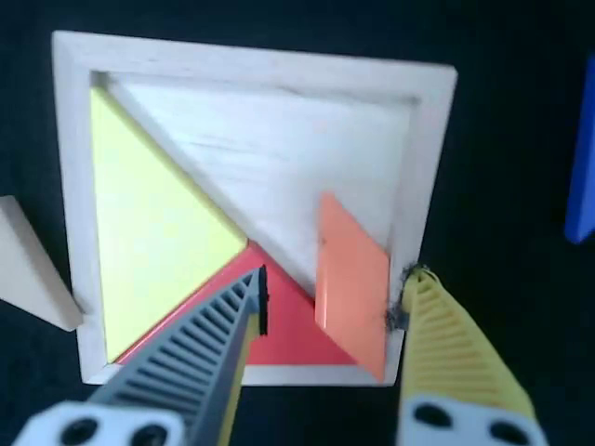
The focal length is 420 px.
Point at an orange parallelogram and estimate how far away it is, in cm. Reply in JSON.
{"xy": [353, 280], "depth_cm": 14.9}
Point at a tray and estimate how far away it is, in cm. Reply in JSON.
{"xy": [261, 65], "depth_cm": 12.7}
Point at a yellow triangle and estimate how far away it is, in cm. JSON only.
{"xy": [150, 214], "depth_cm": 13.8}
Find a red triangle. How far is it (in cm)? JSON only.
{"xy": [297, 335], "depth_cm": 15.4}
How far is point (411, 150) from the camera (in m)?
0.14
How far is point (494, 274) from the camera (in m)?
0.15
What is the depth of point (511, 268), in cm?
15.5
